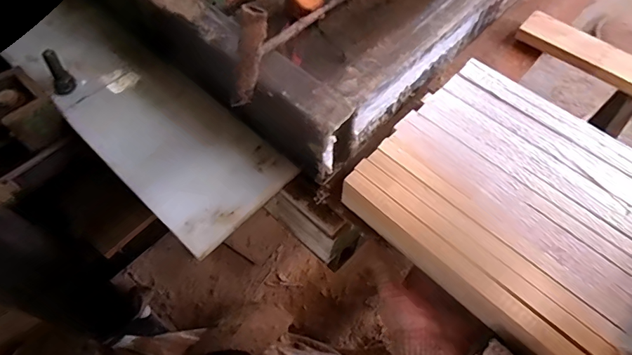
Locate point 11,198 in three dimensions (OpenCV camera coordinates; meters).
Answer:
(-0.376, 0.026, 0.518)

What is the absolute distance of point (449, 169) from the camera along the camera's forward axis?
46.5 cm

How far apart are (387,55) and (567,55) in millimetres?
340

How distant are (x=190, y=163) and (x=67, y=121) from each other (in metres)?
0.186

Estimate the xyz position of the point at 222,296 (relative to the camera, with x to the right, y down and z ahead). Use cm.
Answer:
(-27.9, 35.7, 125.7)

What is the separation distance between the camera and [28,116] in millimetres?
517

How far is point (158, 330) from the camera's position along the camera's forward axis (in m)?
1.069

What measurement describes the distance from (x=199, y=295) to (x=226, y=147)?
86.5cm

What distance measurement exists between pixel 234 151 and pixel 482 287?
0.321m

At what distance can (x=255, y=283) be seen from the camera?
1279 millimetres

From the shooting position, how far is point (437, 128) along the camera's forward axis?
0.493 meters

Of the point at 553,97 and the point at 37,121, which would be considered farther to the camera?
the point at 553,97

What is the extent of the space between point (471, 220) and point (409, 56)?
0.192m

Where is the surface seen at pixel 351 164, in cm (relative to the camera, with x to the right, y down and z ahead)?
(4.4, -1.6, 52.4)

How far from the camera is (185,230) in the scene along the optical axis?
18.48 inches

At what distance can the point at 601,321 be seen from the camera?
38.5cm

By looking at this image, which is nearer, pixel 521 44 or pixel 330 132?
pixel 330 132

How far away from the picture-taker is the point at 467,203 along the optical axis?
1.459 ft

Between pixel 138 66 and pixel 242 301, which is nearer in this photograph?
pixel 138 66

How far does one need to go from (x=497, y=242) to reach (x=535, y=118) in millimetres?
177

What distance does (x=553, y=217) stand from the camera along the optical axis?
1.435 feet

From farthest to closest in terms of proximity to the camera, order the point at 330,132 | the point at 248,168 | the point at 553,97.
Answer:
the point at 553,97 → the point at 248,168 → the point at 330,132

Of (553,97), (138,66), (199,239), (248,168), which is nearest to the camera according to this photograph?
(199,239)
